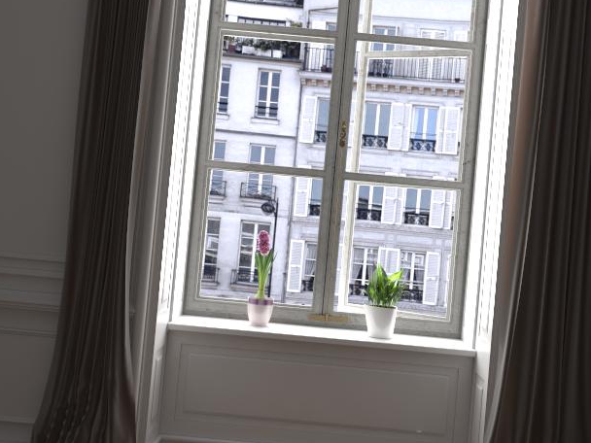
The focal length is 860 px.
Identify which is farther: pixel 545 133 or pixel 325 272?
pixel 325 272

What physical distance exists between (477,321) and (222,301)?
1306 millimetres

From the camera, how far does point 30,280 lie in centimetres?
384

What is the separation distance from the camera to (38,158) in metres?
3.84

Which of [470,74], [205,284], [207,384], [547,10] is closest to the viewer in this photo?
[547,10]

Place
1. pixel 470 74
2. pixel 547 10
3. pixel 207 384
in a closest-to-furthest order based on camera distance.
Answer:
pixel 547 10 < pixel 207 384 < pixel 470 74

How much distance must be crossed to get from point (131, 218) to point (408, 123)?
4070 millimetres

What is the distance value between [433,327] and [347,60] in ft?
4.78

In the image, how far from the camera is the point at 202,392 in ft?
13.7

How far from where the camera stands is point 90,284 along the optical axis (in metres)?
3.74

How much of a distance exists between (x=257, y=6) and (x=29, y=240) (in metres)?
4.06

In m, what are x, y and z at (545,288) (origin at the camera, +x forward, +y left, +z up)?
(3.69, -1.07, -0.28)

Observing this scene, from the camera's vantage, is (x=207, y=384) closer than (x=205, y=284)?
Yes

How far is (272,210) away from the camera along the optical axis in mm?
7345

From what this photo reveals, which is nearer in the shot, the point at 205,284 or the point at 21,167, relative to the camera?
the point at 21,167

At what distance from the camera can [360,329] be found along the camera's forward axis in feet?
14.7

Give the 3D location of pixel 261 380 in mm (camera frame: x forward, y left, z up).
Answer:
(4170, 161, -763)

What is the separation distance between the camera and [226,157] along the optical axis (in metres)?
7.31

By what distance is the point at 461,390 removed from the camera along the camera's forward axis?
13.6 ft

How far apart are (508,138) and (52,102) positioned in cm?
204

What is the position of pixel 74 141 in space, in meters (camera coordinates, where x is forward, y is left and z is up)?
(3.84, 0.99, 0.36)

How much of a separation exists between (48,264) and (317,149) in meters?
3.83

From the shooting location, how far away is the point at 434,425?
4.15 metres
